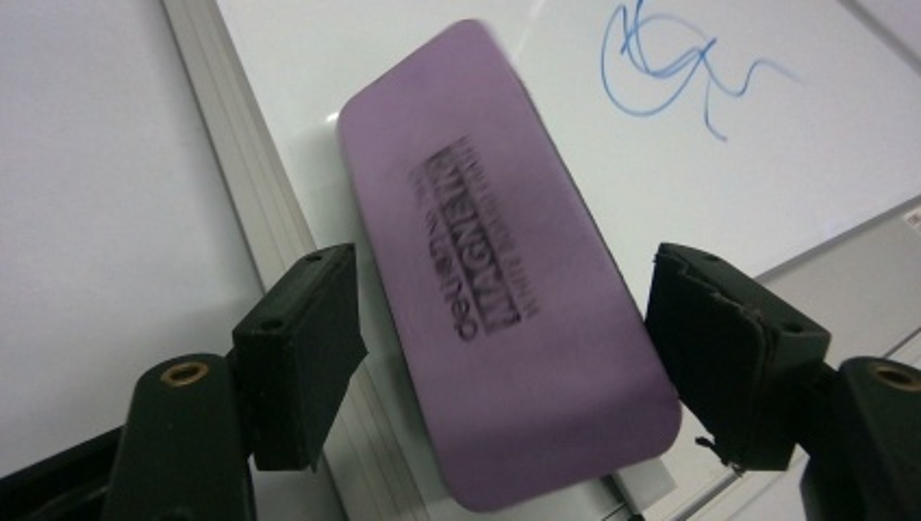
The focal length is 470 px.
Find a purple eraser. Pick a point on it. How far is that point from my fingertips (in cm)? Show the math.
Where the fingertips would meet: pixel (500, 292), depth: about 11.4 cm
Purple eraser: pixel (500, 261), depth: about 9.7 cm
Ahead = object depth - fingertip depth = 9.7 - 11.4 = -1.7 cm
Right of the fingertips: about -0.1 cm
Down from the fingertips: about -0.7 cm
Distance = sqrt(ahead^2 + right^2 + down^2) = sqrt((-1.7)^2 + (-0.1)^2 + (-0.7)^2) = 1.8 cm
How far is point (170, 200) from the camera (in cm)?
14.1
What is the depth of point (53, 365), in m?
0.114
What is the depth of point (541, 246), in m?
0.109
